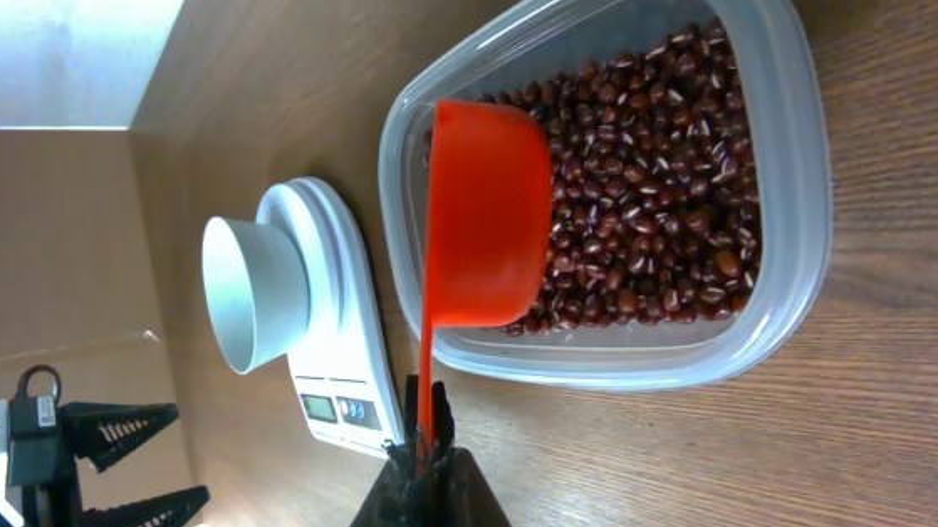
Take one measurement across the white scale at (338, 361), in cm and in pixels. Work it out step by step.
Real span ≈ 22.0 cm
Edge pixels: (298, 178), (358, 450)
Apparent span = sqrt((358 - 298)^2 + (450 - 178)^2) = 279 px
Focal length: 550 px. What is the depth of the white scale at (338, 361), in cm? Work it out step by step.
Distance = focal length * real span / apparent span = 550 * 22.0 / 279 = 43.4 cm
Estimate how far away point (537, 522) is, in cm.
30.2
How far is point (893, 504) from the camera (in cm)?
16.9
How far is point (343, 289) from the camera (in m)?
0.395
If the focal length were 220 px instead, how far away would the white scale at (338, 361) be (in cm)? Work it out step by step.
Distance = focal length * real span / apparent span = 220 * 22.0 / 279 = 17.3 cm
